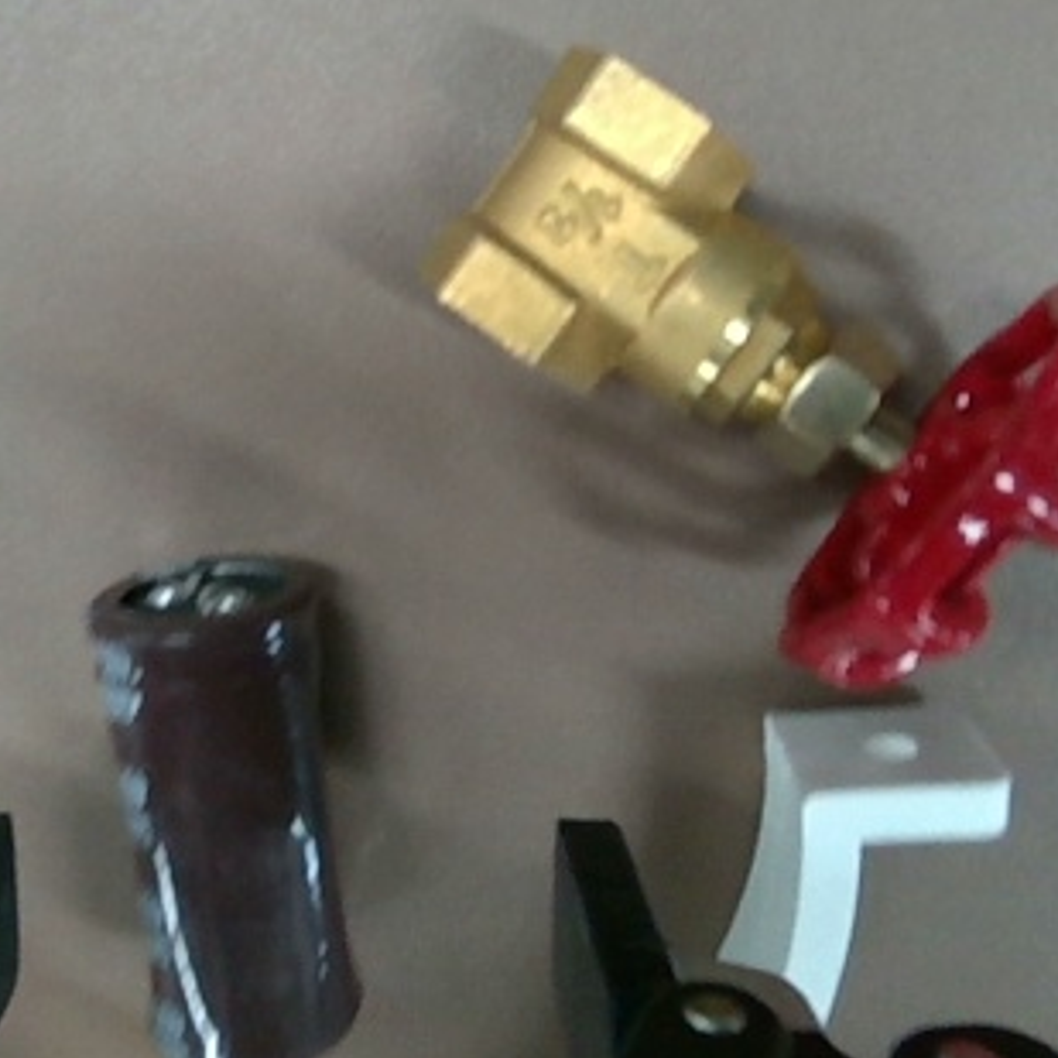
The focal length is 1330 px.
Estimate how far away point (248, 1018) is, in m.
0.17
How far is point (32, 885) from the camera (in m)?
0.20
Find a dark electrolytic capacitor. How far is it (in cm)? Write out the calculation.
Pixel: (203, 645)
Opposite edges: (131, 826), (322, 809)
Apparent span = sqrt((322 - 131)^2 + (826 - 809)^2) = 192 px
Real span: about 2.4 cm
Depth = focal length * real span / apparent span = 1330 * 2.4 / 192 = 16.6 cm
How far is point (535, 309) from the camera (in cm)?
15.3
